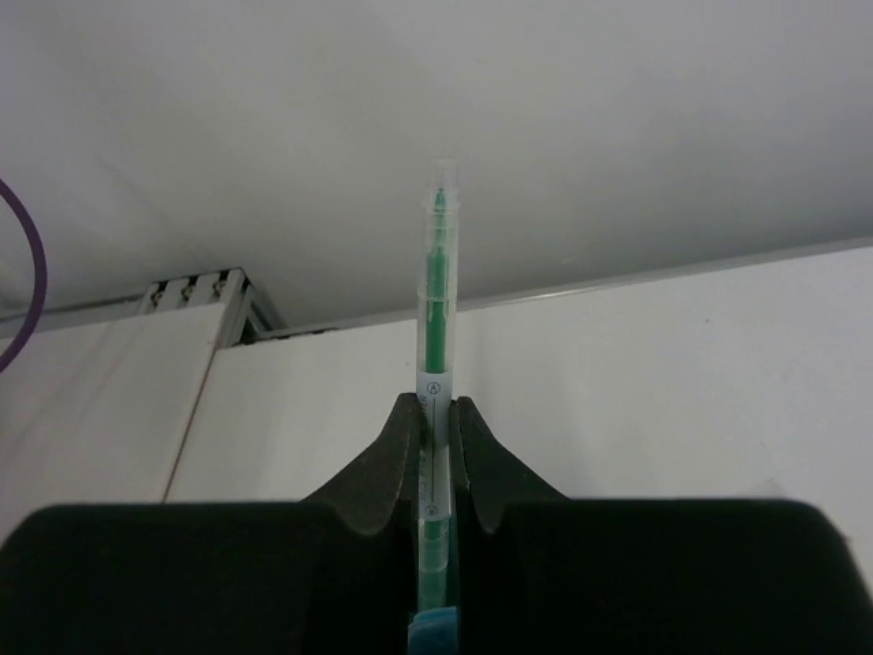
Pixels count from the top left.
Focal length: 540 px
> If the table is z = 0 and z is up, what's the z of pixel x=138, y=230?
0.047 metres
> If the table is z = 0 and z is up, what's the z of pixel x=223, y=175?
0.080 metres
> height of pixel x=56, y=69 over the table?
0.176 metres
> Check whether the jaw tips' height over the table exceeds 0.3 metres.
No
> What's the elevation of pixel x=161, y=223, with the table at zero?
0.049 metres
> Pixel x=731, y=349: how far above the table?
0.000 metres
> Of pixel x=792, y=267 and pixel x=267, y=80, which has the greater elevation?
Pixel x=267, y=80
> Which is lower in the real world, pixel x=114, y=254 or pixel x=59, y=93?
Pixel x=114, y=254
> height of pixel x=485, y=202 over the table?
0.017 metres
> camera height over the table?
0.275 metres
